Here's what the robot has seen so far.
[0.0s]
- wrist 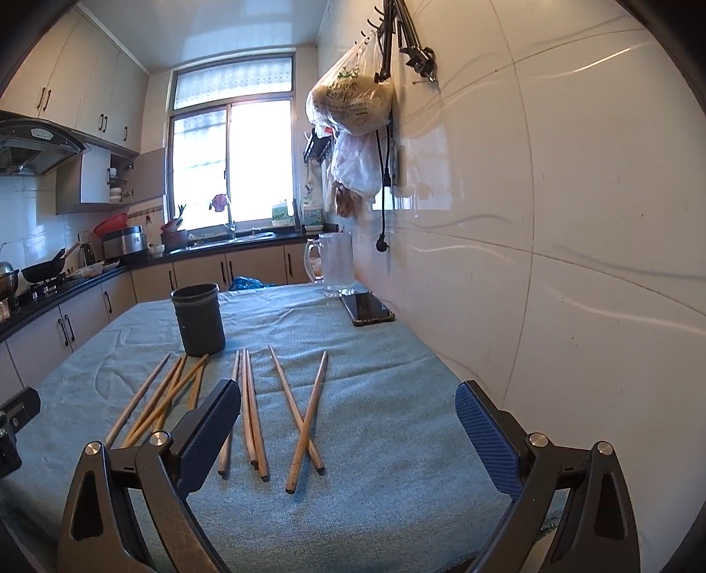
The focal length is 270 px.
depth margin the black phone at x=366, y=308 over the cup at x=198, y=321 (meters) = 0.178
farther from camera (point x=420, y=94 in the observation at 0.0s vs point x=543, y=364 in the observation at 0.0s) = point x=420, y=94 in the observation at 0.0s
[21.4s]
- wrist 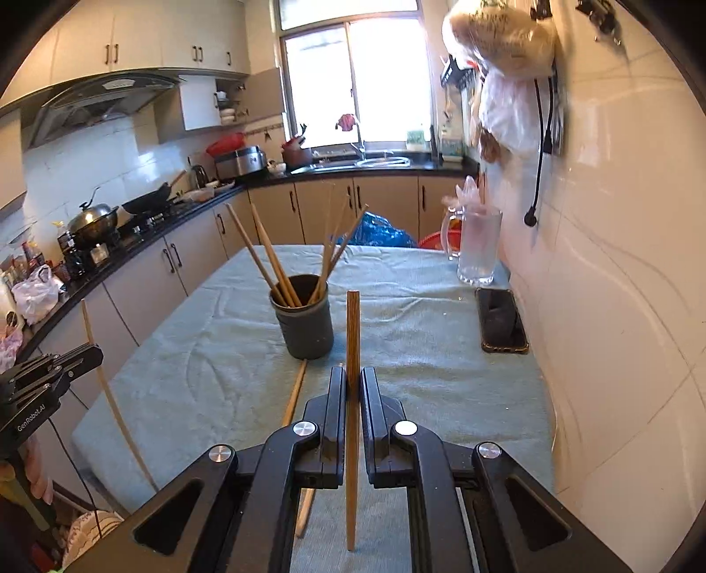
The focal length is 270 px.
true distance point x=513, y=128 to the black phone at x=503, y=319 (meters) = 0.497
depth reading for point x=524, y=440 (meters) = 0.241
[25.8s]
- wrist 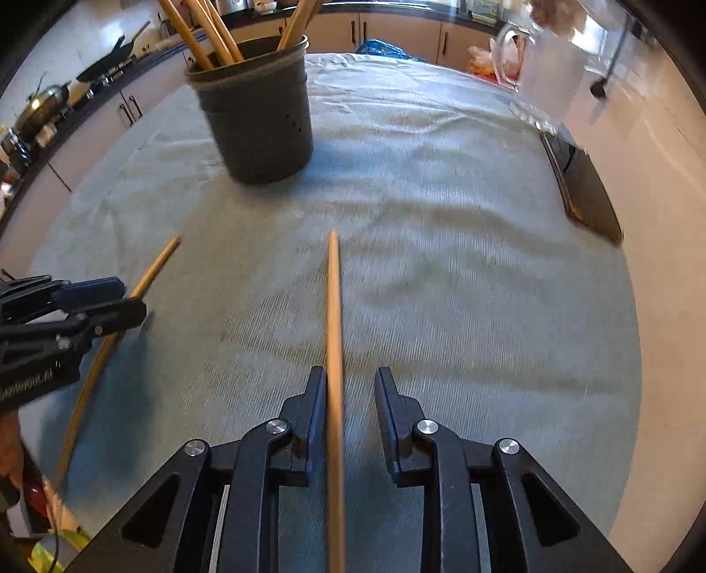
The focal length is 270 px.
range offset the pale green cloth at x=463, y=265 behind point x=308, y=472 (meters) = 0.091
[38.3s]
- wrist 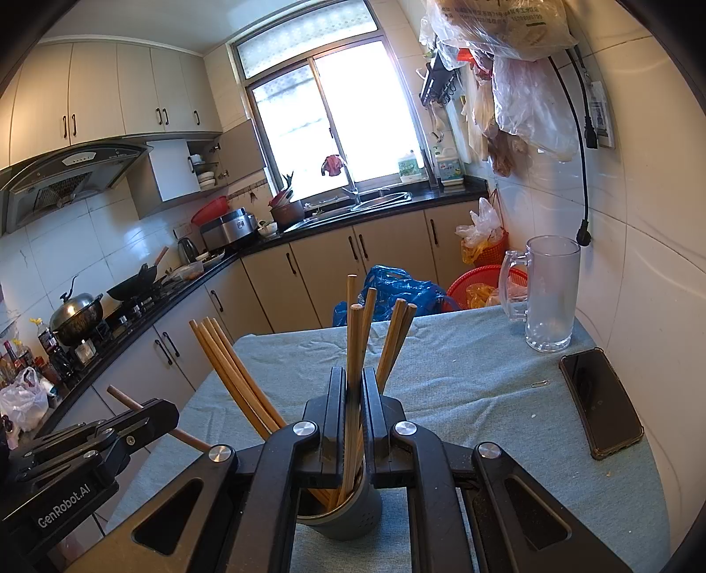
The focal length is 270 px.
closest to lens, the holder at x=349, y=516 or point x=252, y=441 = holder at x=349, y=516
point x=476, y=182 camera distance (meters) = 1.216
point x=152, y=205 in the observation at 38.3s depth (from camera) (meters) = 1.251
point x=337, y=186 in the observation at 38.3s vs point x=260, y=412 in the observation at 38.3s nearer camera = point x=260, y=412 in the observation at 38.3s
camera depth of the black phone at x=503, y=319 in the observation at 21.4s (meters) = 0.404
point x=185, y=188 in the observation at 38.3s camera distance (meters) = 1.401
